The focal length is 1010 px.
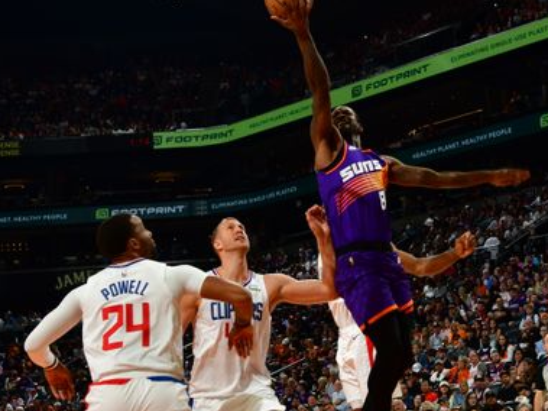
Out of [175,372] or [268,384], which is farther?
[268,384]

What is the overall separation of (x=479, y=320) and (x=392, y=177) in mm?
14969

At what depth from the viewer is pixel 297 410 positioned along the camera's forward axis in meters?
19.1

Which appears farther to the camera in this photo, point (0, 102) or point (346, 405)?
point (0, 102)

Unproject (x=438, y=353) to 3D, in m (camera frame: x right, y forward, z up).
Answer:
(3.23, 19.61, -2.91)

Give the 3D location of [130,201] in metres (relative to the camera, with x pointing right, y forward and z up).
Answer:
(-5.13, 37.18, 0.11)

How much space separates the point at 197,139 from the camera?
3671 centimetres

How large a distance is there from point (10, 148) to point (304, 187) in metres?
10.8

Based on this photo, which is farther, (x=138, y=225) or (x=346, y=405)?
(x=346, y=405)

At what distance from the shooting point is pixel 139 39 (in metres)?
42.7

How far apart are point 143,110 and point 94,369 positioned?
35.5 m

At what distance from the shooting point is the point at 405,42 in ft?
108

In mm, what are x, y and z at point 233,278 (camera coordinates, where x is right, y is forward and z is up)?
(-232, 5879, -423)

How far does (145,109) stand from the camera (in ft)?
131

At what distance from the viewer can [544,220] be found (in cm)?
2444

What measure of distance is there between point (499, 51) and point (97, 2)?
17.7 m

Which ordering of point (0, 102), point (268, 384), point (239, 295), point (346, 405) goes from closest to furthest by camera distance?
point (239, 295), point (268, 384), point (346, 405), point (0, 102)

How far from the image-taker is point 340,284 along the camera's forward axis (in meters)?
5.75

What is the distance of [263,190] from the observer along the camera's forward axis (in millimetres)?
35713

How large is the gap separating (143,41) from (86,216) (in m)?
9.28

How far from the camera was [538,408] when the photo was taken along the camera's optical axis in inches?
418

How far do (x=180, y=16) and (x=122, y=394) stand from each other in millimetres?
37892

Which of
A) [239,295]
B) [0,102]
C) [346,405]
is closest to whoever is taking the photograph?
[239,295]
